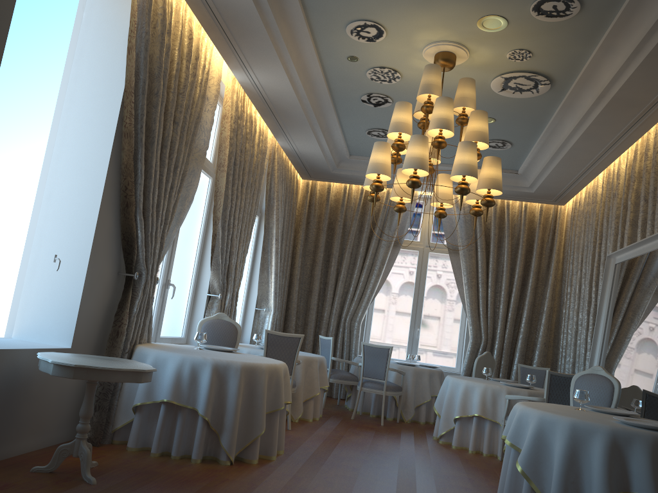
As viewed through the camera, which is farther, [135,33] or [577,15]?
[577,15]

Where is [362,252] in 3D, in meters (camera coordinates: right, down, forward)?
(0.64, 0.12, 10.82)

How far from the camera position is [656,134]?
22.2 feet

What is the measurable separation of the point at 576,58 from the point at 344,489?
15.7 feet

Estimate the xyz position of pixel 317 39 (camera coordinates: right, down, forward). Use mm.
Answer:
(-131, -2278, 6265)

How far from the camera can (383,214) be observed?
10.9 meters

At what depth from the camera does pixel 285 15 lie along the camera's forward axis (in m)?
5.73

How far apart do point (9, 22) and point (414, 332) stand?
8.76 metres

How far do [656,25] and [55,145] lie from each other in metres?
5.23

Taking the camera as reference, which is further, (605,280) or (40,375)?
(605,280)

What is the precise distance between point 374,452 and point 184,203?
333cm

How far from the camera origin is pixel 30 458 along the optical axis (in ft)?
13.3

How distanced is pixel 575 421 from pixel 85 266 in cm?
395

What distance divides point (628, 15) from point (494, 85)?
1.84m

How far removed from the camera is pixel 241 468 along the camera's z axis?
15.2 ft

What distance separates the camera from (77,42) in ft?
16.6

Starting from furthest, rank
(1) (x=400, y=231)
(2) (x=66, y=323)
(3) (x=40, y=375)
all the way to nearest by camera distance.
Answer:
(1) (x=400, y=231), (2) (x=66, y=323), (3) (x=40, y=375)

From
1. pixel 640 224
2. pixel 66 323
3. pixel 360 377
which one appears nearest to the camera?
pixel 66 323

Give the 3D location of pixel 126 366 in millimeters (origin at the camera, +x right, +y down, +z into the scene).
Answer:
(-1385, 818, 3892)

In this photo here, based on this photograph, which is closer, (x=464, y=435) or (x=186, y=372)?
(x=186, y=372)

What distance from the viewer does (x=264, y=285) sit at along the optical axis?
9743 millimetres

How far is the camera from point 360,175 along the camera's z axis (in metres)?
10.4

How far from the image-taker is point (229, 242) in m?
7.51
